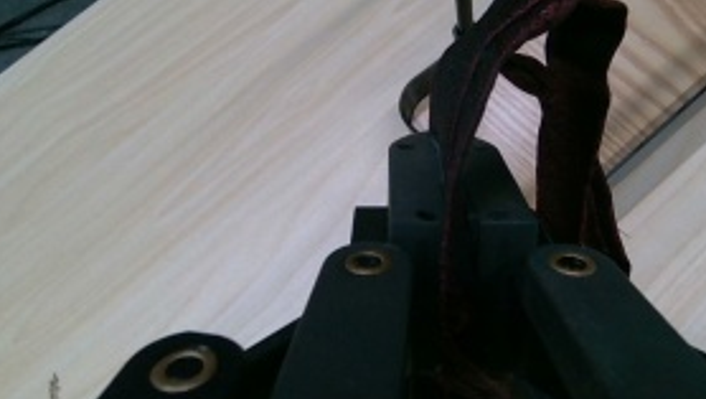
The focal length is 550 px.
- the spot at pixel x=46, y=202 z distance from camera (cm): 34
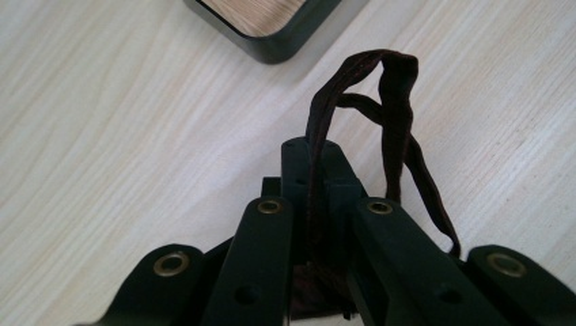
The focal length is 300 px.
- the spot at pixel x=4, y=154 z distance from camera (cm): 20
